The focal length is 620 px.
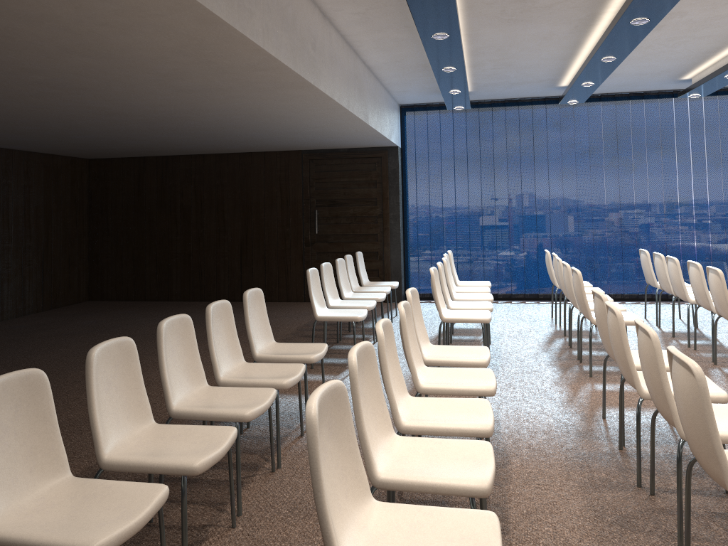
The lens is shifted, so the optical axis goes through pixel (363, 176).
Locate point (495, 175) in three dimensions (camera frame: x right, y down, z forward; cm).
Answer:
(207, -1, 976)

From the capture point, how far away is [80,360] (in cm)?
628

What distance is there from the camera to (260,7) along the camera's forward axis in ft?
12.6

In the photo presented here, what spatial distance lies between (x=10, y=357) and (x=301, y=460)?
14.5 ft

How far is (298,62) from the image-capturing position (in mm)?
4583

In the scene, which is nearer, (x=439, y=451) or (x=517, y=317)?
(x=439, y=451)

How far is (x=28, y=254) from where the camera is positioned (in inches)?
369

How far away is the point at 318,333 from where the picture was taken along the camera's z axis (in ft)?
24.3

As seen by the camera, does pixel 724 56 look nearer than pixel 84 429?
No

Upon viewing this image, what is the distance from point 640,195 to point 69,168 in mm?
9119

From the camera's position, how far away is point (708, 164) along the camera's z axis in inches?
361

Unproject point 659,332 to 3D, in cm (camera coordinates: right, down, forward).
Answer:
(334, 176, 705)

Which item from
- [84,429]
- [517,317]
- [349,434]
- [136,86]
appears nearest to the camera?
[349,434]

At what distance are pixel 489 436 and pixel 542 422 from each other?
1634 mm

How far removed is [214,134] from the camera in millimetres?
7898

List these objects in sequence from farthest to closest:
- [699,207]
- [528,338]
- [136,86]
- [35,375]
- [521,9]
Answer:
[699,207], [528,338], [521,9], [136,86], [35,375]

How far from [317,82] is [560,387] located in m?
3.14

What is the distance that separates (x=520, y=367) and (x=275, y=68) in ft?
11.3

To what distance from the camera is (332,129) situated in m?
7.67

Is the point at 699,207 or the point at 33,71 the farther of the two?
the point at 699,207

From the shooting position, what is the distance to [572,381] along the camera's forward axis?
5150mm

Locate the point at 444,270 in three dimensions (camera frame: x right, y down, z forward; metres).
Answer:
(0.89, 1.04, 6.89)

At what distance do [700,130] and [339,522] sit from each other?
360 inches
